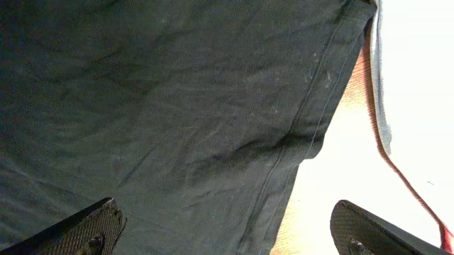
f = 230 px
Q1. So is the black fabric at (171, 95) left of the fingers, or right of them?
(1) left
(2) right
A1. (1) left

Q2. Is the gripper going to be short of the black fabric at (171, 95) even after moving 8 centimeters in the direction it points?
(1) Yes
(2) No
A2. (1) Yes

